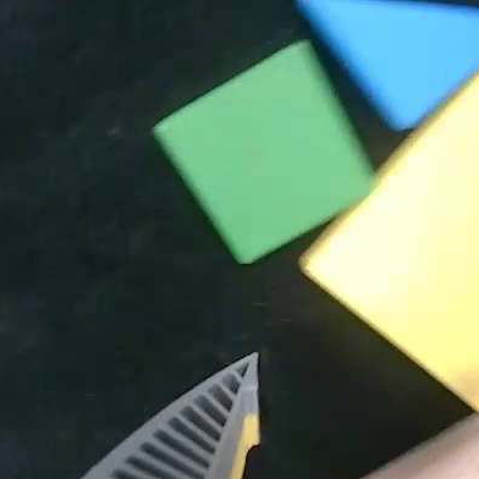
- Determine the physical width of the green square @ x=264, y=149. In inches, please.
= 1.5
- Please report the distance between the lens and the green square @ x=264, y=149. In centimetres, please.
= 12.1
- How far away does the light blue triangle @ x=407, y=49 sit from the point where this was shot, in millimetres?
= 123
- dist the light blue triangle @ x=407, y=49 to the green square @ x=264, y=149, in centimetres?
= 3.9
